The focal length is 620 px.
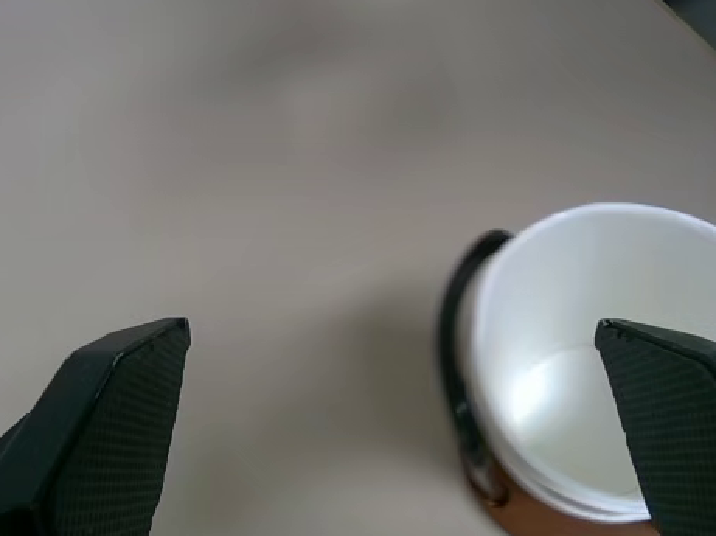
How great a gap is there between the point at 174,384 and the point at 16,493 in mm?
39

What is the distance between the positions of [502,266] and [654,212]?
4.6 cm

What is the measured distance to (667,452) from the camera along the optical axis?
0.277ft

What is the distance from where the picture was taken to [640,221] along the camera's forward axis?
0.595ft

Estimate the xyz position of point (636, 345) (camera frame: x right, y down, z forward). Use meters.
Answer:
(0.042, 0.012, 0.094)

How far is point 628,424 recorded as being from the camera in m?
0.10

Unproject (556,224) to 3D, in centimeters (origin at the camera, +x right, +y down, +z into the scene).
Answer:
(5.8, -1.3, 18.3)

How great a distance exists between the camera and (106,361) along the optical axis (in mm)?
73

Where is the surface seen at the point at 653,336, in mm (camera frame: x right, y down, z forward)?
(43, 10, 90)

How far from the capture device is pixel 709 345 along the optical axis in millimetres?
82

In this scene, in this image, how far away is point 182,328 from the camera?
99mm

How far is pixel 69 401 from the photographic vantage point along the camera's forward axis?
6.6 centimetres

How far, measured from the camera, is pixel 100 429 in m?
0.07

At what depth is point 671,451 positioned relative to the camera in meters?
0.08
